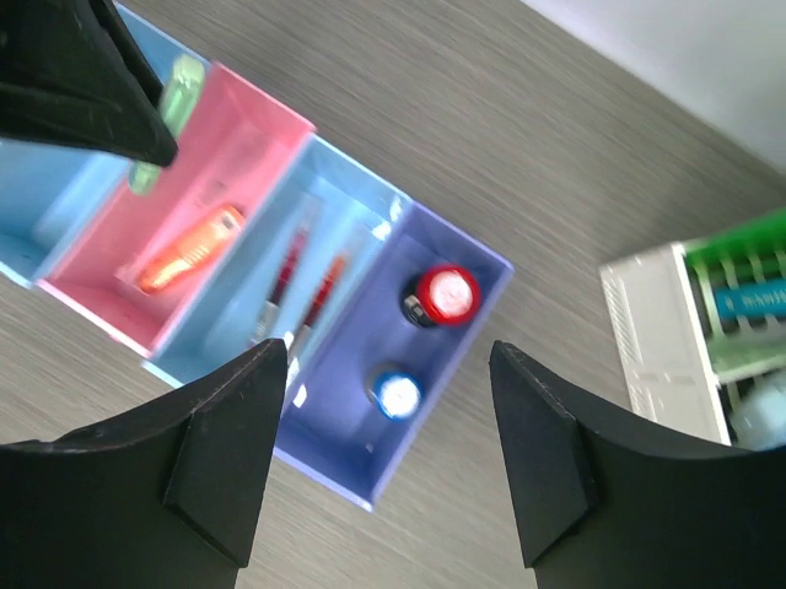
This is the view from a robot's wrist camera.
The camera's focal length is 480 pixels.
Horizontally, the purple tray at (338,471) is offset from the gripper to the left.
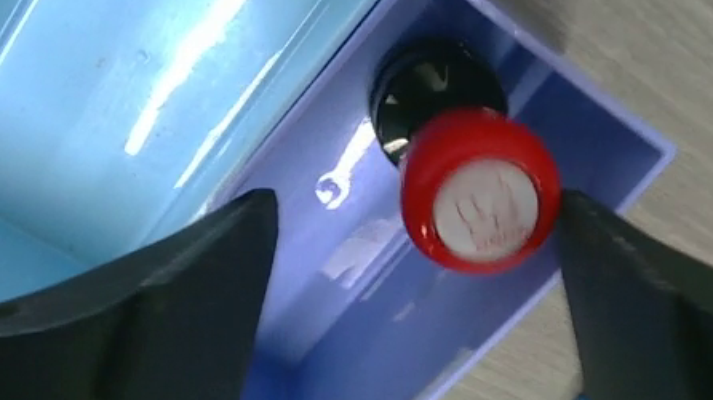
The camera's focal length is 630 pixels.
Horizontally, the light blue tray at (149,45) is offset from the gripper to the left.
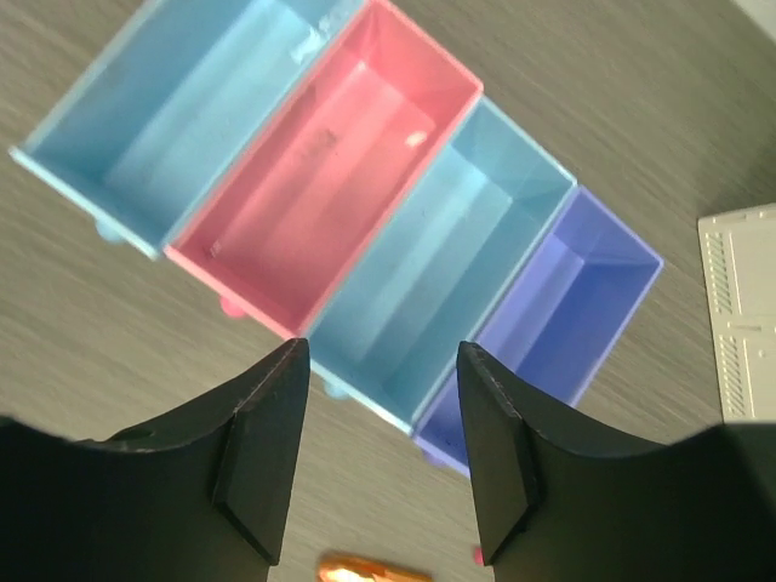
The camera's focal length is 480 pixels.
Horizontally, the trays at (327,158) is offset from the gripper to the left.
